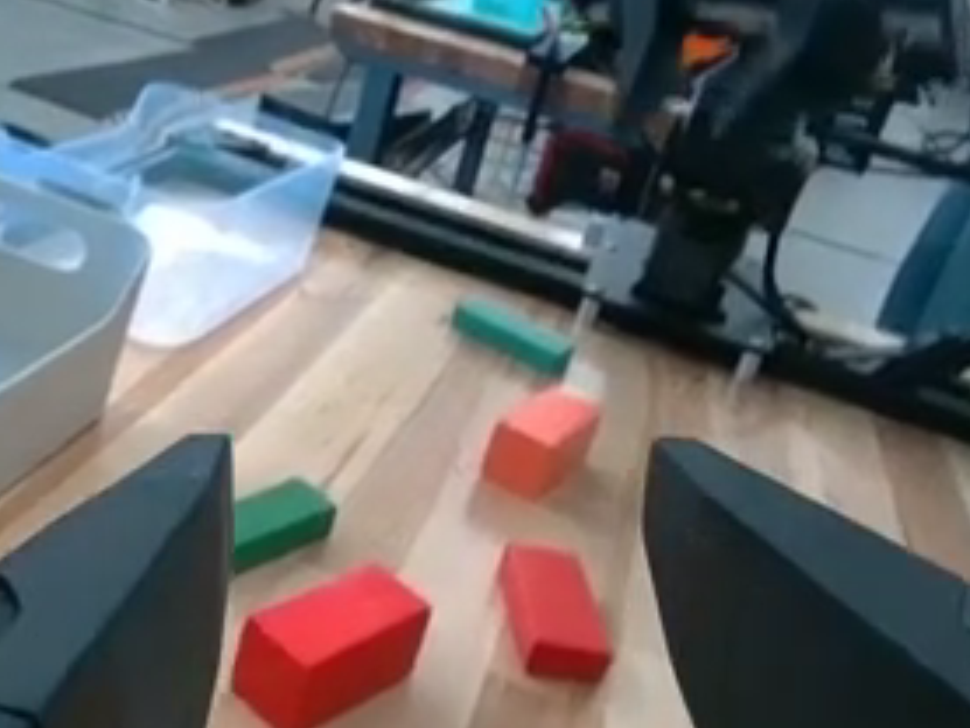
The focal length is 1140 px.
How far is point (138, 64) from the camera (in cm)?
458.8
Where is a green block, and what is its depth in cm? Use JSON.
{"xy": [492, 323], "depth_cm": 67.8}
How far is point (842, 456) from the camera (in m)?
0.643
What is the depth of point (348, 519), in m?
0.469
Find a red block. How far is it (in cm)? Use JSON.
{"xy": [327, 642], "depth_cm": 35.3}
